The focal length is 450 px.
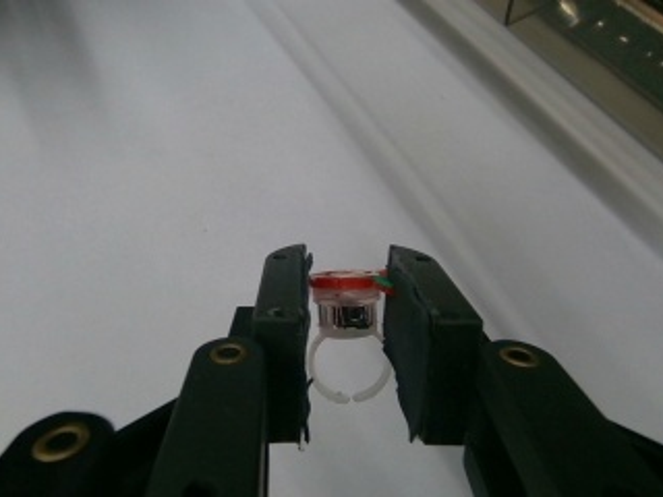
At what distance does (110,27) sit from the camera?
0.874 feet

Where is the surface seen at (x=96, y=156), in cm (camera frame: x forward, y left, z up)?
(22.4, 12.1, 4.8)

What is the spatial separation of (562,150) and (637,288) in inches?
2.53

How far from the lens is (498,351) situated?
0.07 meters

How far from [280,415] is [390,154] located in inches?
6.04

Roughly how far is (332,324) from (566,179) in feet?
0.48

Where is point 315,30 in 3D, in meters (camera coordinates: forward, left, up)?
(0.247, 0.009, 0.120)

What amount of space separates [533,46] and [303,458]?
0.702 feet

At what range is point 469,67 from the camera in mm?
223

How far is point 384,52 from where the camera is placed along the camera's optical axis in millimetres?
234

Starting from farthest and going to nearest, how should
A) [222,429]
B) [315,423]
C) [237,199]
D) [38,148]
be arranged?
[38,148], [237,199], [315,423], [222,429]

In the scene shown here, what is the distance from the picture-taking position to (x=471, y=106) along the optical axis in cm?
21.3

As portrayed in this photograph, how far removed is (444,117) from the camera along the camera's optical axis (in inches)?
8.34

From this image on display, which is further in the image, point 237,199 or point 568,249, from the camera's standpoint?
point 237,199

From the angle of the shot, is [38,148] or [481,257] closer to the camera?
[481,257]

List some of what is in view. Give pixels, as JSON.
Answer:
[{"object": "small toy ring", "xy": [344, 305]}]

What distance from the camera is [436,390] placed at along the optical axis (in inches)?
2.96

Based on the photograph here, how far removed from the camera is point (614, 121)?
0.20 meters
